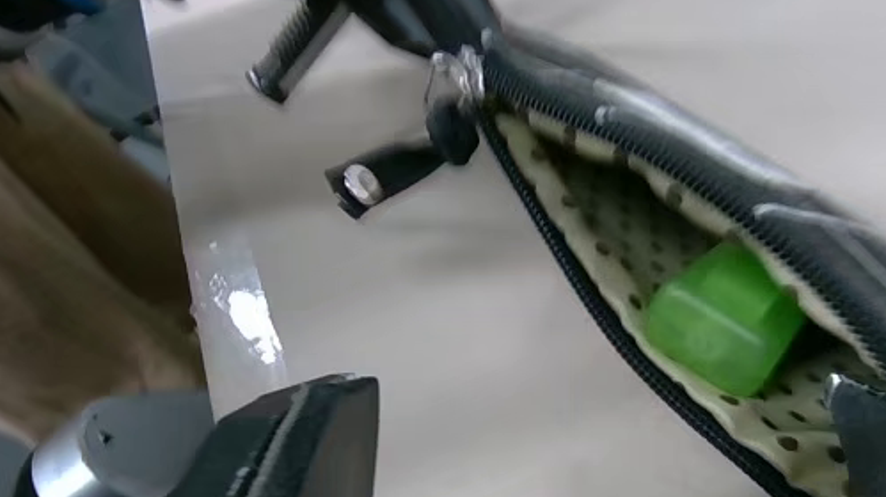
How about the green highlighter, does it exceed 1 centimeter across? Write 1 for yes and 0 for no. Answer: 1
